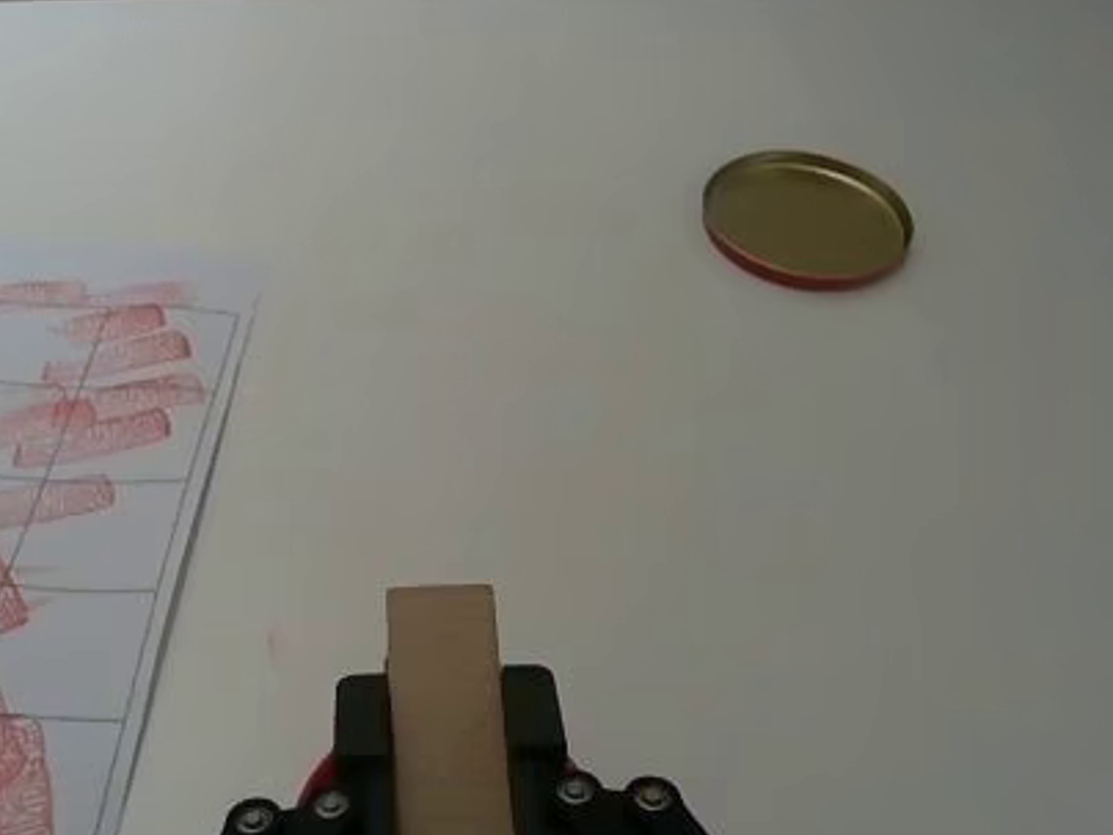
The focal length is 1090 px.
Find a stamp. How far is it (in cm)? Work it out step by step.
Position in the image: (447, 748)
Opposite edges: (392, 749), (505, 744)
Span in pixels = sqrt((505 - 392)^2 + (749 - 744)^2) = 113 px
True span: about 1.7 cm
Depth = focal length * true span / span in pixels = 1090 * 1.7 / 113 = 16.4 cm
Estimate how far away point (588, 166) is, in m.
0.370
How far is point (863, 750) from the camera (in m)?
0.242
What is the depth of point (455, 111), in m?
0.388
